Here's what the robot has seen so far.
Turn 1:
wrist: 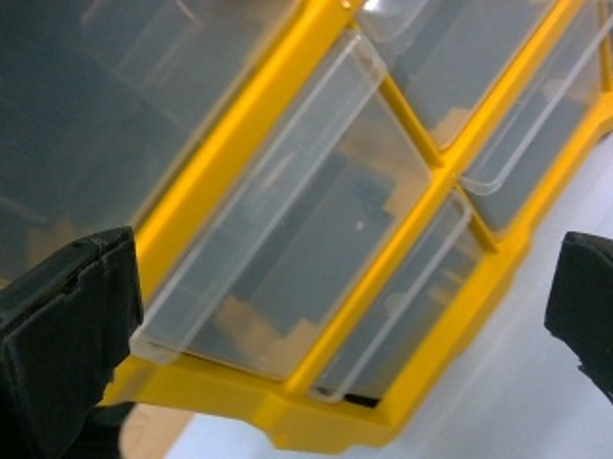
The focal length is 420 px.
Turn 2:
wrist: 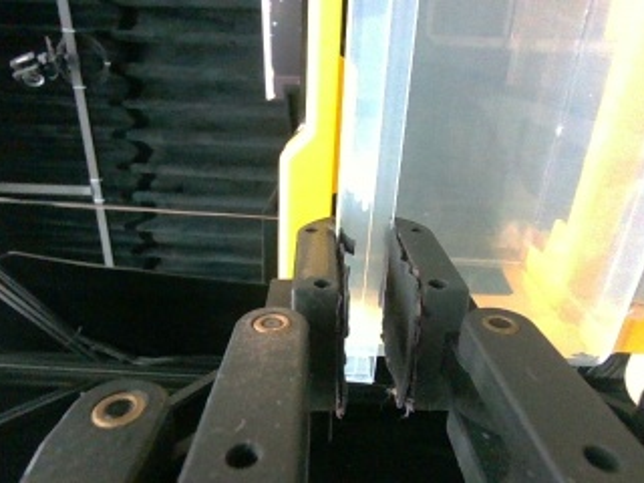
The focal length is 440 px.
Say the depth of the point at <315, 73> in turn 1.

About 122 mm

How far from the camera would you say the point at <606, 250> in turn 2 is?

About 130 mm

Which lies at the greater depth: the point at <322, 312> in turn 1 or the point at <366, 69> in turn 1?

The point at <322, 312> in turn 1

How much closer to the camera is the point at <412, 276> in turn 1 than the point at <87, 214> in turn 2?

2033 mm

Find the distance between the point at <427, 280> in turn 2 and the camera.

About 79 mm

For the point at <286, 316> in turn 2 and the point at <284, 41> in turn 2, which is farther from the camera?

The point at <284, 41> in turn 2

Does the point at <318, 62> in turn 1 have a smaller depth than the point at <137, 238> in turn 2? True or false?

True

